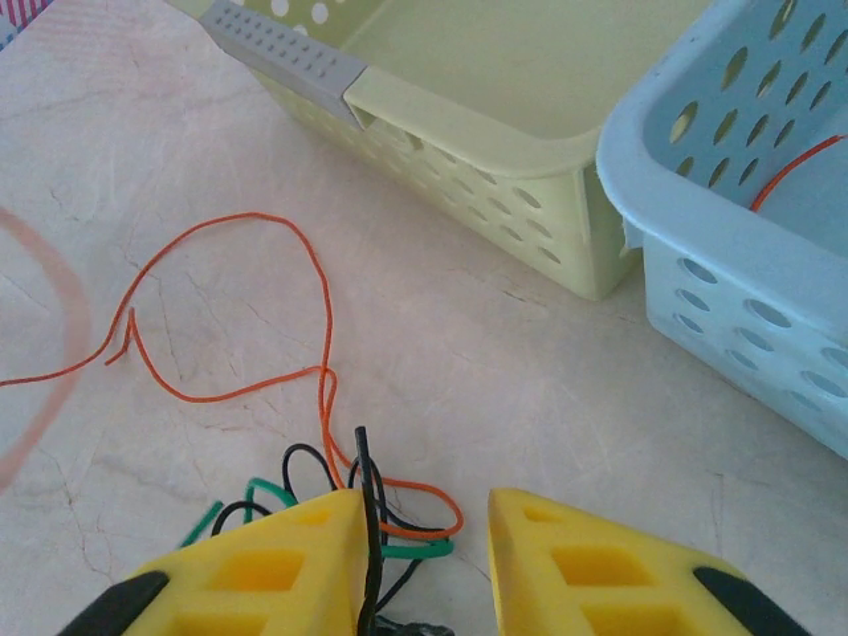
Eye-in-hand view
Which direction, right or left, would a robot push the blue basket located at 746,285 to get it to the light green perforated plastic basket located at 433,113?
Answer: left
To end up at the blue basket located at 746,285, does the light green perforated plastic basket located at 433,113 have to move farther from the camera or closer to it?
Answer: closer
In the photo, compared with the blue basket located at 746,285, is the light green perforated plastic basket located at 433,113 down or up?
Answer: up
